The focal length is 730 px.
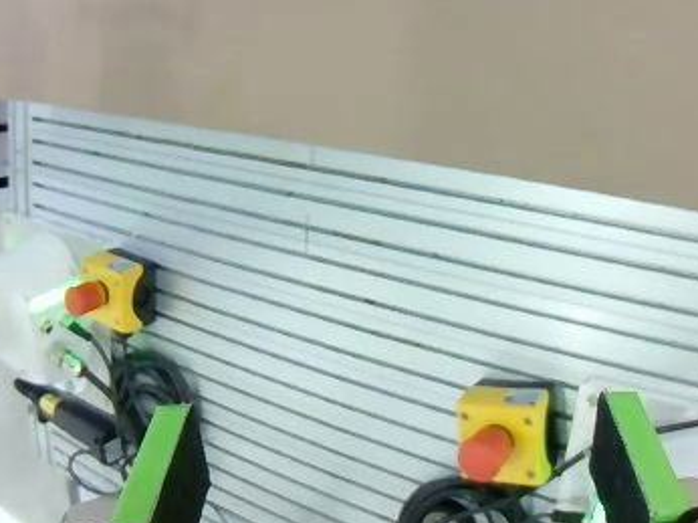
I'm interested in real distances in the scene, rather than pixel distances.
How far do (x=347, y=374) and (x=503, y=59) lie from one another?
400 millimetres

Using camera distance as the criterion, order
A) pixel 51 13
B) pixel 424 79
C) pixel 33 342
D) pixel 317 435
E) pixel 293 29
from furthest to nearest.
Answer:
1. pixel 33 342
2. pixel 317 435
3. pixel 51 13
4. pixel 293 29
5. pixel 424 79

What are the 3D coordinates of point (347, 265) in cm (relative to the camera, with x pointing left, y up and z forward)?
(0.1, -0.4, 71.2)

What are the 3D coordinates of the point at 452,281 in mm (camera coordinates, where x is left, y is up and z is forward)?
(-93, -19, 655)

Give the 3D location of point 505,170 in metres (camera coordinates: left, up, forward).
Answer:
(-0.101, 0.058, 0.462)

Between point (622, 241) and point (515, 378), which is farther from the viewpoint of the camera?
point (515, 378)

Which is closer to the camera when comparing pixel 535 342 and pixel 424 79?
pixel 424 79

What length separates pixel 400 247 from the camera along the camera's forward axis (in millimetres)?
675

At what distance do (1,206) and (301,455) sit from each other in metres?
0.728

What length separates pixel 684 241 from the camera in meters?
0.536

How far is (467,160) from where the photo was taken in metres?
0.475

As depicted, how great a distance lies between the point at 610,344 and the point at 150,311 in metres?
0.538

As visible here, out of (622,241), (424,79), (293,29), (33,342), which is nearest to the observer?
(424,79)

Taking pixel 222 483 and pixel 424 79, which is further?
pixel 222 483

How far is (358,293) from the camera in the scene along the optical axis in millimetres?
714

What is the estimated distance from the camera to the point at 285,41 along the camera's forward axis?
0.526 meters

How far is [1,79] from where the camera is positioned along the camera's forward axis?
730 mm

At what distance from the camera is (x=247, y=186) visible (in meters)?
0.756

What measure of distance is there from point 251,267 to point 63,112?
0.352 meters

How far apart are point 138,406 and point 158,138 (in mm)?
341

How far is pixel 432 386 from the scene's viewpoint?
696 mm

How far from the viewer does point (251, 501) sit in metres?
0.880

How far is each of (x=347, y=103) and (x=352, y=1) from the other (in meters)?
0.073
